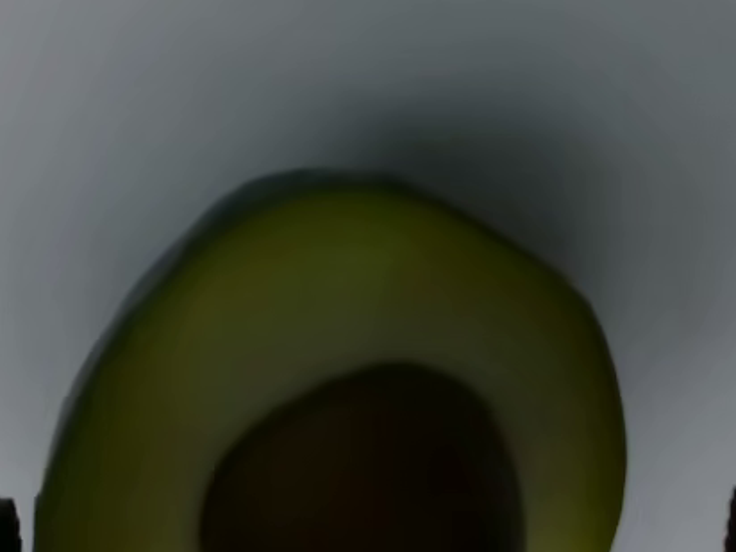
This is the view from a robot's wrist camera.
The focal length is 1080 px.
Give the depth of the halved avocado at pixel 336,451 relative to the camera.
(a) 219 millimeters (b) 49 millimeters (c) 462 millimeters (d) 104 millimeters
(d)
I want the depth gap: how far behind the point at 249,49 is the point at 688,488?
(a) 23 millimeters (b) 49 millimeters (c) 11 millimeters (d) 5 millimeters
(a)
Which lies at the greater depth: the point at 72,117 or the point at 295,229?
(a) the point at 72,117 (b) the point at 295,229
(a)
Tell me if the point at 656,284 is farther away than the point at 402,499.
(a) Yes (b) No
(a)
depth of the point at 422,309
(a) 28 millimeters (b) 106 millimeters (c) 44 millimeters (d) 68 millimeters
(b)
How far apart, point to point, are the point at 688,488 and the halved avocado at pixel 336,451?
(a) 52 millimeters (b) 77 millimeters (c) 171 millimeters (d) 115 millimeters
(b)
